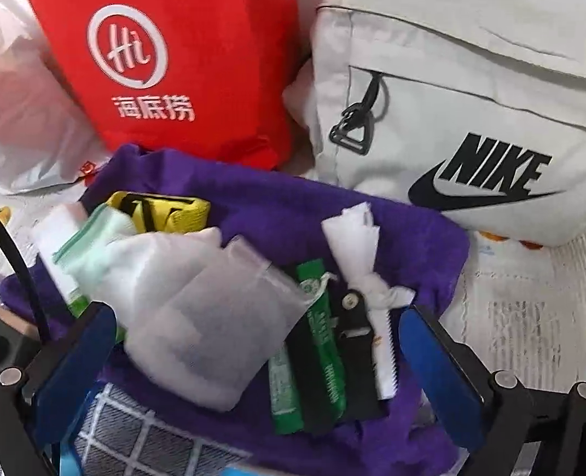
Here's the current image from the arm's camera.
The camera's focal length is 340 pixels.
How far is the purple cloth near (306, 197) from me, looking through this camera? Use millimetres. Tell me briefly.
Looks like 285 millimeters.
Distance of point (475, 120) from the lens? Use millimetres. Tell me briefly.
Around 209 millimeters.
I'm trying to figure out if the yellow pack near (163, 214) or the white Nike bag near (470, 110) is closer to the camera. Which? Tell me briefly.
The white Nike bag sits closer.
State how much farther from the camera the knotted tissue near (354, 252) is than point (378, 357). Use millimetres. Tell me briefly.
By about 39 millimeters.
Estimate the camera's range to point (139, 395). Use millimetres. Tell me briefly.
It's about 192 millimeters away.
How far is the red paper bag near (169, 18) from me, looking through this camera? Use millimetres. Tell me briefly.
I'd estimate 194 millimeters.
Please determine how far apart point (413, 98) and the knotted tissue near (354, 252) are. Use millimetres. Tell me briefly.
That's roughly 123 millimeters.
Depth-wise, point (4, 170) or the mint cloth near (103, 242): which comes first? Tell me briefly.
Going with the mint cloth near (103, 242).
